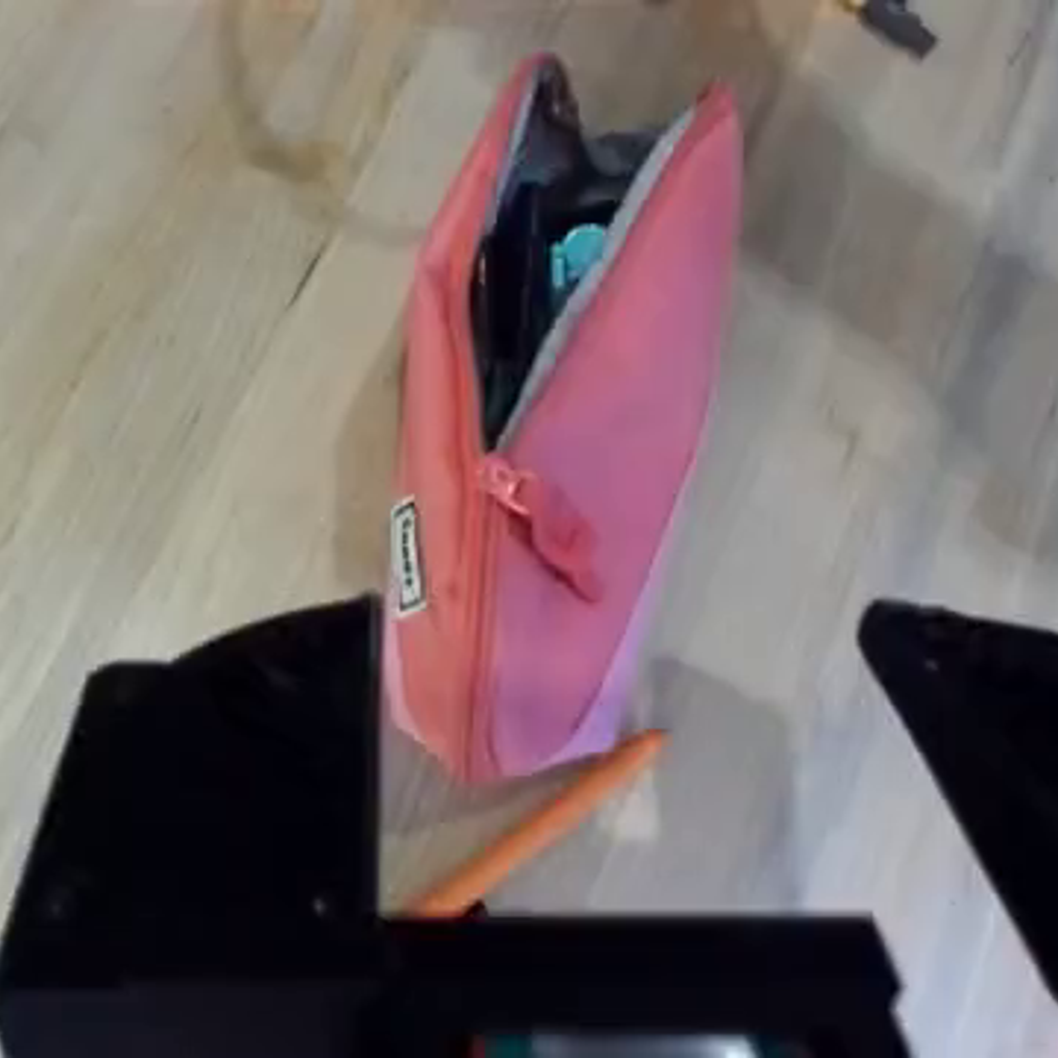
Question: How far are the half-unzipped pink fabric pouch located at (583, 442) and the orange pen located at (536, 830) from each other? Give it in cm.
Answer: About 13.0 cm.

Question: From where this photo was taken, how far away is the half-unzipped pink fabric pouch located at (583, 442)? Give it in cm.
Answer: About 31.5 cm.

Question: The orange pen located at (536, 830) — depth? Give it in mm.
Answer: About 352 mm.

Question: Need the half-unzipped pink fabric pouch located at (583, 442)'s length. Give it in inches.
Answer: About 8.9 in.

